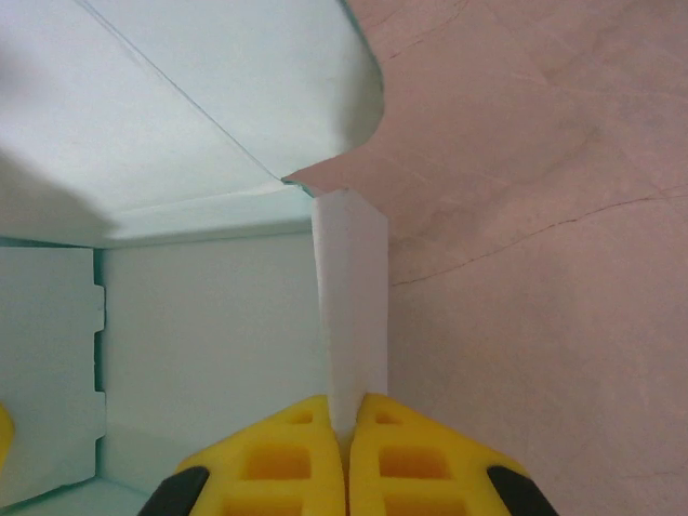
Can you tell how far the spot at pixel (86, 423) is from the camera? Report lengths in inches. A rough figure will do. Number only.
7

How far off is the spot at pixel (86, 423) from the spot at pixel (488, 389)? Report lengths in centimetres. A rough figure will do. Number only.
16

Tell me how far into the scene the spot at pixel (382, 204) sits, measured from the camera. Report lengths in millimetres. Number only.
145

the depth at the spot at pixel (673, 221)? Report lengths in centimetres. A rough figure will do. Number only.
12

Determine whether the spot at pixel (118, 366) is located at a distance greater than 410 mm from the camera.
no

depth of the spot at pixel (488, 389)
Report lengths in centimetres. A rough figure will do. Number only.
13

